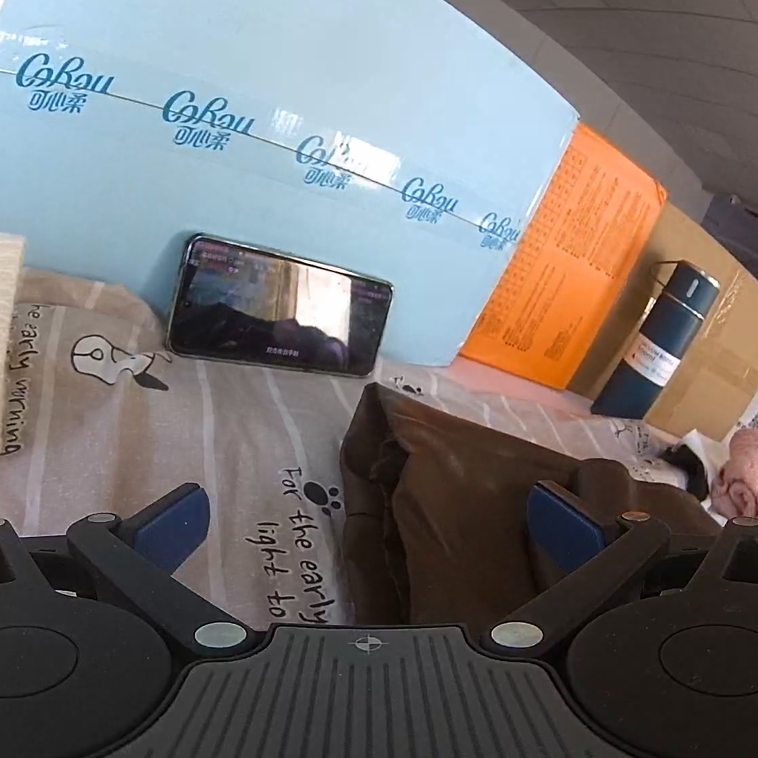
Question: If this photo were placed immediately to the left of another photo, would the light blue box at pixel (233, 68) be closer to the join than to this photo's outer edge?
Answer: no

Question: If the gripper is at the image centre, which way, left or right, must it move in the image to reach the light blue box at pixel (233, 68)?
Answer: left

